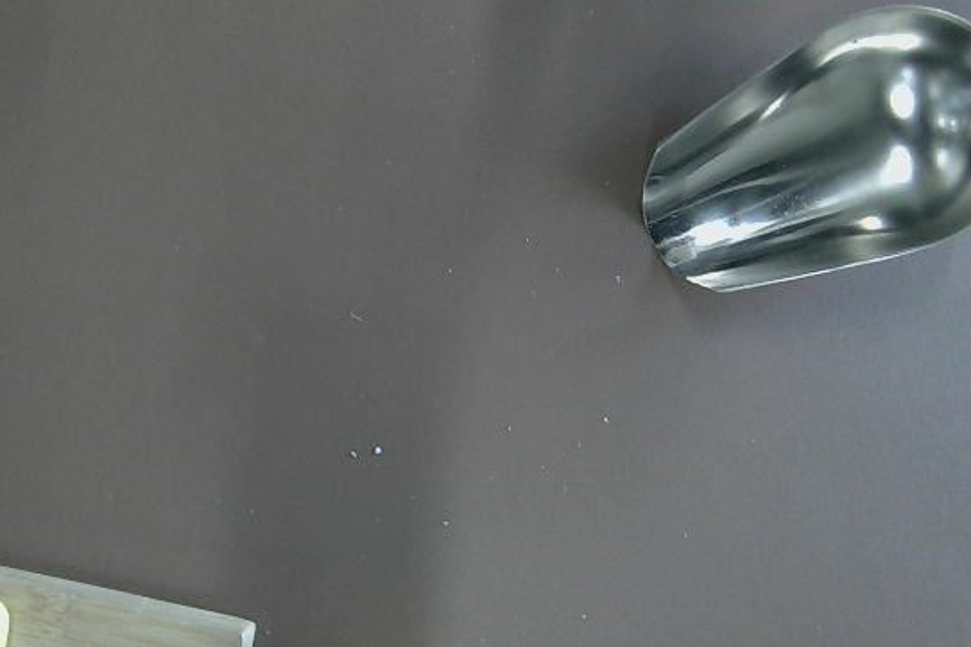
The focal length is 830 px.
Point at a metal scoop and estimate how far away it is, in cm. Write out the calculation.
Position in the image: (866, 147)
Edge pixels: (806, 45), (909, 250)
Size in the image = √((909 - 806)² + (250 - 45)²) = 229 px
Physical size ≈ 9.5 cm
Depth = focal length × physical size / size in the image = 830 × 9.5 / 229 = 34.4 cm
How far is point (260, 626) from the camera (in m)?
0.370
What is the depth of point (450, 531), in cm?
36.9
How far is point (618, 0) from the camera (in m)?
0.374
